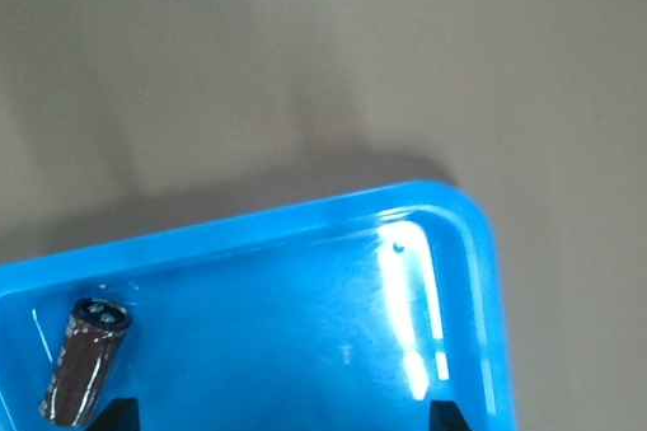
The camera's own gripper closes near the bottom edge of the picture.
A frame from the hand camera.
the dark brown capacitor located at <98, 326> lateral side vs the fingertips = Left
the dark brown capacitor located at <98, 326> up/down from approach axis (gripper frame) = Up by 0.6 inches
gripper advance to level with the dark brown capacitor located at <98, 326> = 2.9 inches
